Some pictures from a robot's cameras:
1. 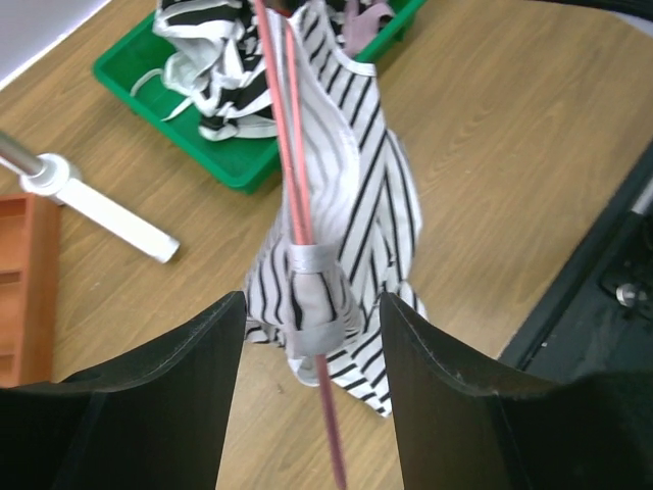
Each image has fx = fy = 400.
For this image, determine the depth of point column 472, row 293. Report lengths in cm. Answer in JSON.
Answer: {"value_cm": 46.0}
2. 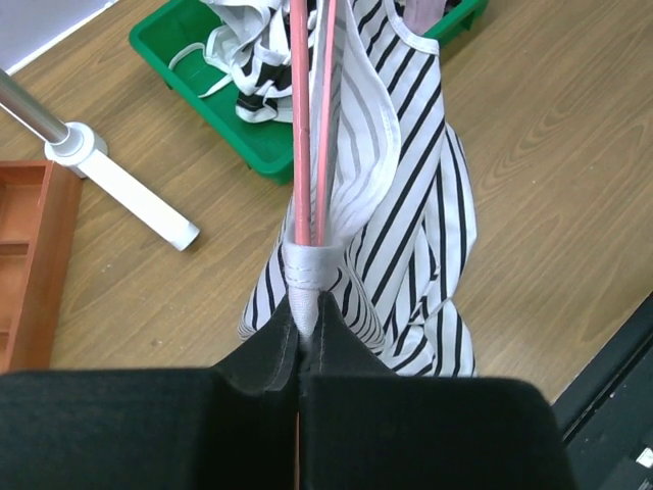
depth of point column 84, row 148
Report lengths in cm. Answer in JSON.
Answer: {"value_cm": 43.4}
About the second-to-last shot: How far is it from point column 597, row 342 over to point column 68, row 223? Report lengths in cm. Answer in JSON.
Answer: {"value_cm": 63.5}
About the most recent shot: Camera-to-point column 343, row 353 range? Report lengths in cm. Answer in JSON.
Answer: {"value_cm": 8.7}
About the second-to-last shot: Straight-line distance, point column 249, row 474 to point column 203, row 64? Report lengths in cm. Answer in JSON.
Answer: {"value_cm": 45.8}
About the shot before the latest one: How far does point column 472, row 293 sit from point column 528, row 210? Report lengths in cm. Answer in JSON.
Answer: {"value_cm": 12.8}
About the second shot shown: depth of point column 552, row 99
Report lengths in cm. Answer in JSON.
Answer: {"value_cm": 45.4}
